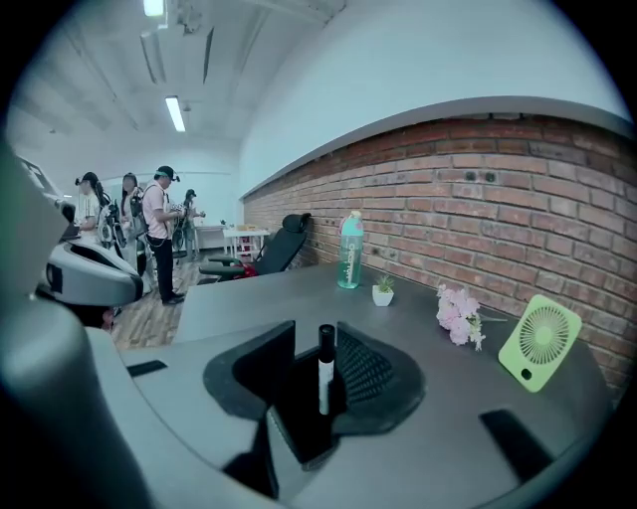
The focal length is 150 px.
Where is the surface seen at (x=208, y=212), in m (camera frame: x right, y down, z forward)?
(-2.982, -1.065, 3.497)

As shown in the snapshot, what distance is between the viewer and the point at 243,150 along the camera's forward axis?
3.017 m

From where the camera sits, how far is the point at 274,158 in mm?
1431

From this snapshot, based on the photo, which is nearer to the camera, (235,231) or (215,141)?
(235,231)

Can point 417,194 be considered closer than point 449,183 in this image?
No

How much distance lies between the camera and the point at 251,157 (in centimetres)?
230.6

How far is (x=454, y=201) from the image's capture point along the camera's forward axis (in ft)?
1.438

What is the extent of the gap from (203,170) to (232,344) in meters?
4.692

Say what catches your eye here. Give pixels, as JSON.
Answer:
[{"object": "marker", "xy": [326, 370]}]

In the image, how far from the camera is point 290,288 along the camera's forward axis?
530 mm

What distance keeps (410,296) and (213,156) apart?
4965mm

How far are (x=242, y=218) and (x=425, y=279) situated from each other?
14.835ft

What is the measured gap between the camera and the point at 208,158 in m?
3.116

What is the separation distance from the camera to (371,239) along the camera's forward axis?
2.550ft

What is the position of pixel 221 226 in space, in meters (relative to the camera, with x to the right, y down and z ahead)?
(-2.590, -0.675, 3.598)

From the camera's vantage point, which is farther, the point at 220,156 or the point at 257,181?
the point at 220,156

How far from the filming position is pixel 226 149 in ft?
10.821

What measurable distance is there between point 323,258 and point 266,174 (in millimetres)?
1315
